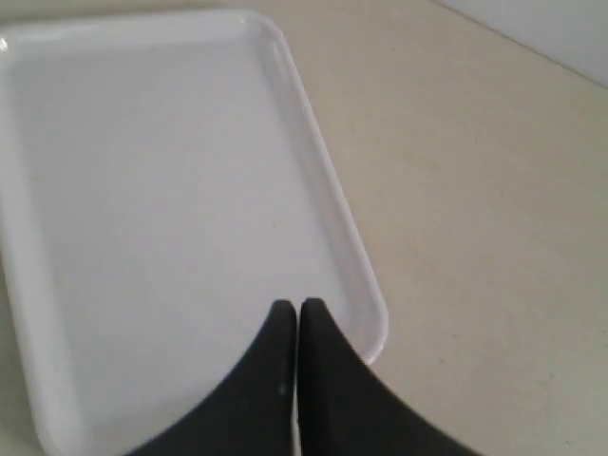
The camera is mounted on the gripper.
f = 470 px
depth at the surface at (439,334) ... 316 millimetres
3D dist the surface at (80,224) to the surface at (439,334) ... 235 millimetres
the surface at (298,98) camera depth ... 330 millimetres
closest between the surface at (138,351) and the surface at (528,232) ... The surface at (138,351)
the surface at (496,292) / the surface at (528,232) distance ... 61 millimetres
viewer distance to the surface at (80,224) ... 263 millimetres
